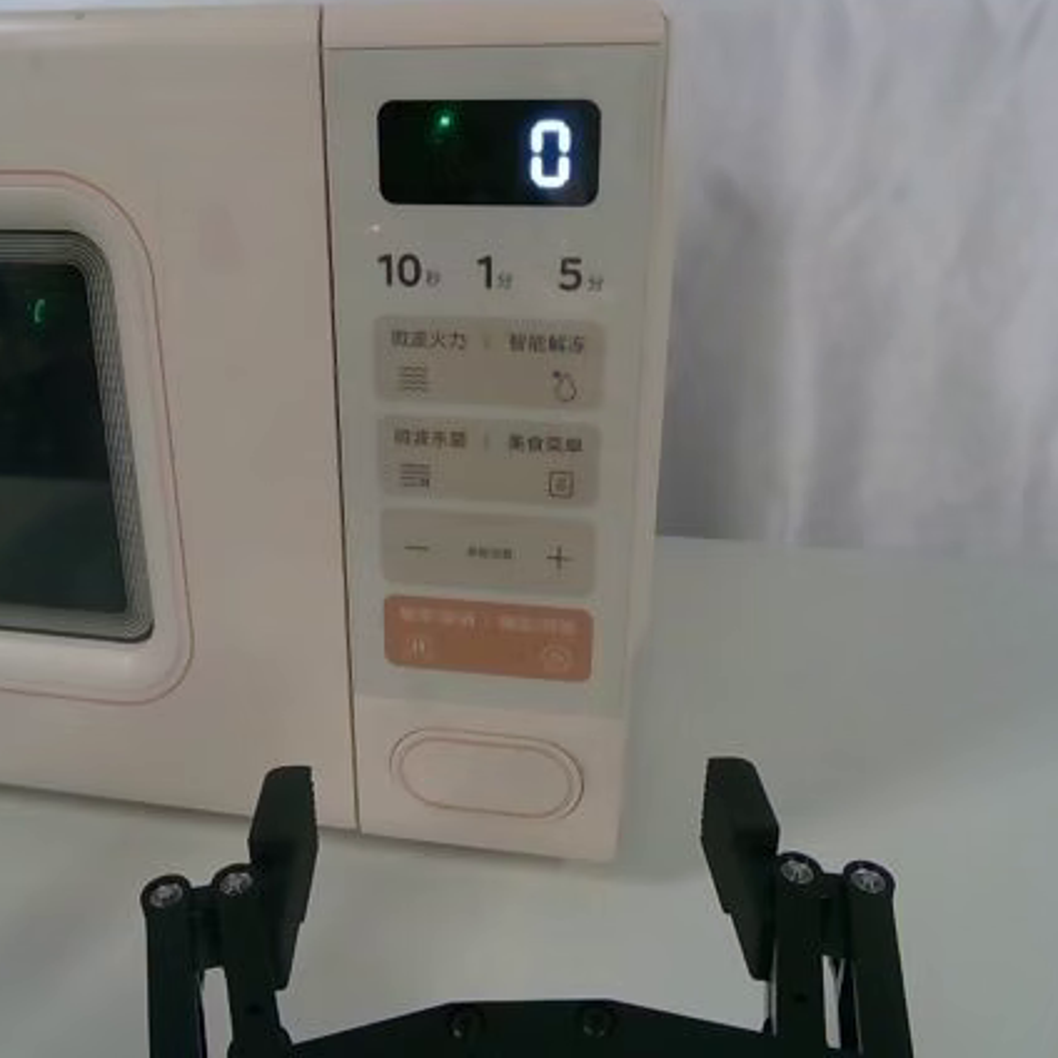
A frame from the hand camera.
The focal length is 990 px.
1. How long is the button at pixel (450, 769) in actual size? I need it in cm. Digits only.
5.6
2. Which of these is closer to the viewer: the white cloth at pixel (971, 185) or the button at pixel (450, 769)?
button
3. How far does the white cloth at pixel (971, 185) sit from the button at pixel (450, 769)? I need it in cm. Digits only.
45.5
